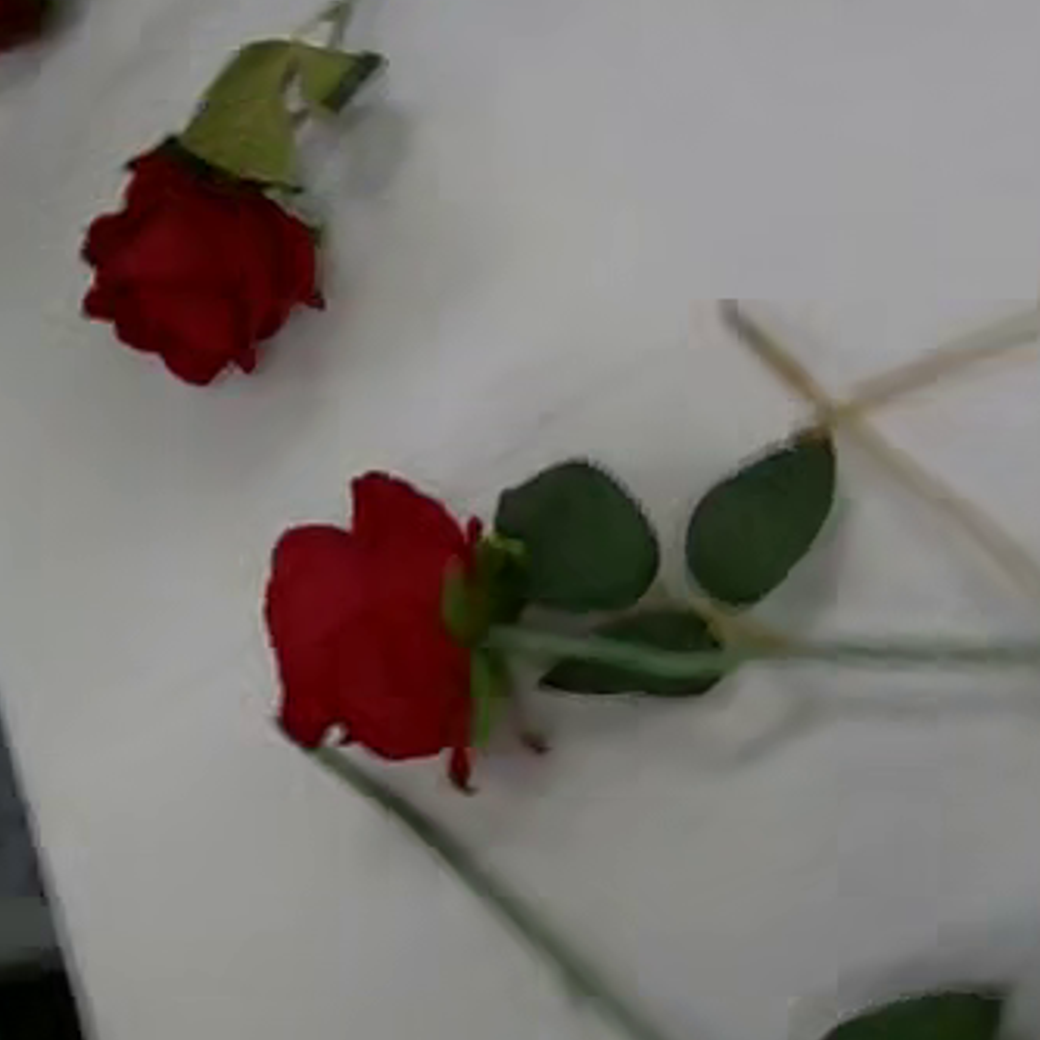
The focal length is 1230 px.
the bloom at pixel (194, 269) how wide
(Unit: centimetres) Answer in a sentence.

I'd put it at 6.9 centimeters.

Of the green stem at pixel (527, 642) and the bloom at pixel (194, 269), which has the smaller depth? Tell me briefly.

The green stem, it seems.

